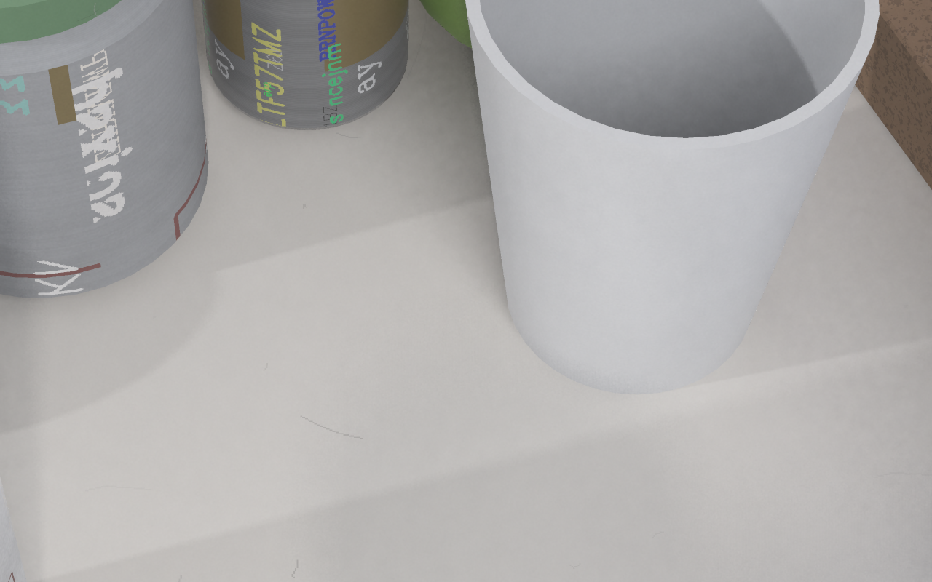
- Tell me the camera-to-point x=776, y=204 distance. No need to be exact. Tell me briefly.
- The depth is 21 in.
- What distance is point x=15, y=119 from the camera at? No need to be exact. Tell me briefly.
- Approximately 21 in.
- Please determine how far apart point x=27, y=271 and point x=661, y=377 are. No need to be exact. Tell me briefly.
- Around 6 in, point to point.
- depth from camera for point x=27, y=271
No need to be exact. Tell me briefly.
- Estimated at 23 in.
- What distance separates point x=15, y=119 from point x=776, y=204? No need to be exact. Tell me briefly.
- Best guess: 7 in.
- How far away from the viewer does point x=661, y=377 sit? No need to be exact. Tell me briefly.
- Looks like 23 in.
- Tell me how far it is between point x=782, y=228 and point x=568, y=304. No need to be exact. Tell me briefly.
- I get 2 in.
